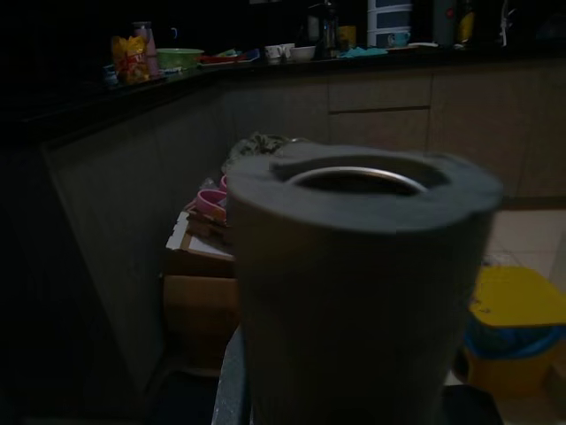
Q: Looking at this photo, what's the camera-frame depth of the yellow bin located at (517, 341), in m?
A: 0.801
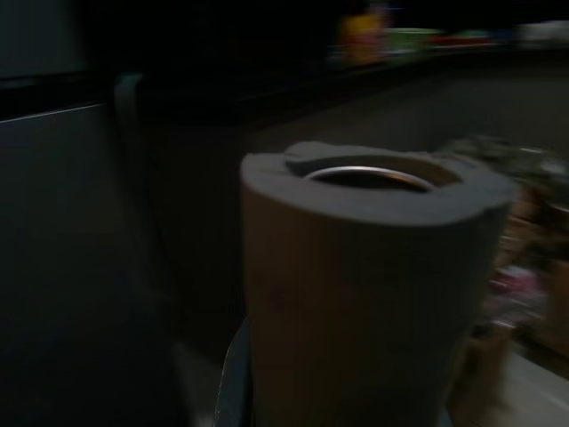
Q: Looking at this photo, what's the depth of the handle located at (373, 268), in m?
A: 0.060
